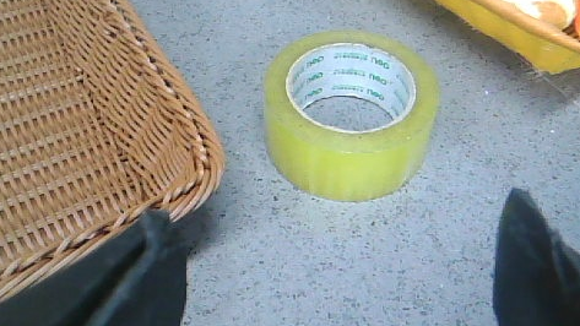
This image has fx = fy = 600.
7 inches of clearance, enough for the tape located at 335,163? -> yes
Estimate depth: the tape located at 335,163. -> approx. 34.9 centimeters
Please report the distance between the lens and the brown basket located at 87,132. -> approx. 37.9 centimeters
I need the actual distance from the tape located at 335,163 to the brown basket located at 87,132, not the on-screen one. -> approx. 16.0 centimeters
